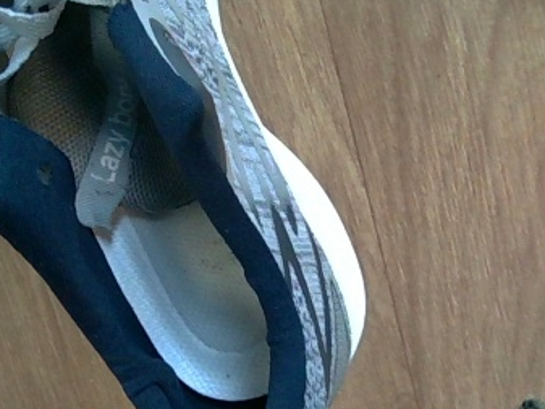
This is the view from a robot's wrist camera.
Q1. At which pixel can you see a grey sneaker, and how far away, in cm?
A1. column 206, row 206, 14.8 centimeters

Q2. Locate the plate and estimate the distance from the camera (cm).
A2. Not visible.

